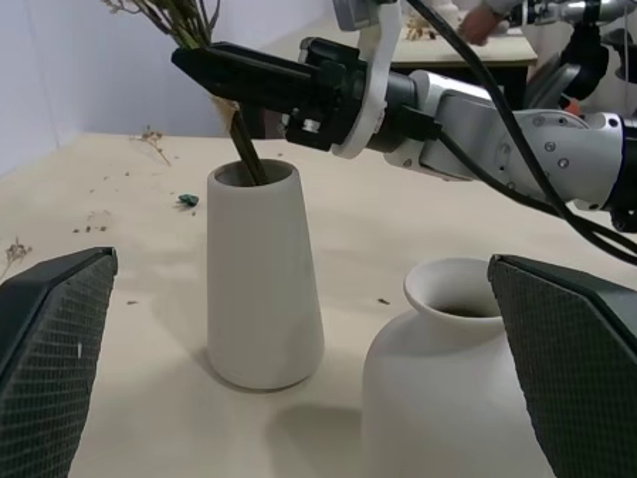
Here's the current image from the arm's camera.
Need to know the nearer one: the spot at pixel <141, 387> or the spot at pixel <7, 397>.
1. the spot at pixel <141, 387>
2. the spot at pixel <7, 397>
2. the spot at pixel <7, 397>
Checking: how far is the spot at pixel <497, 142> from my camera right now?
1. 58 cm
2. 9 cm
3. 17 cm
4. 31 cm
4. 31 cm
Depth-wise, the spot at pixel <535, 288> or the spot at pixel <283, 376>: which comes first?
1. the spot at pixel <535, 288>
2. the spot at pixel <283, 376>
1. the spot at pixel <535, 288>
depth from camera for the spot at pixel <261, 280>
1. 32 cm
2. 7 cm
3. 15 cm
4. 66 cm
1. 32 cm
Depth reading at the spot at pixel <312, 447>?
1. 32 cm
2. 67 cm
1. 32 cm
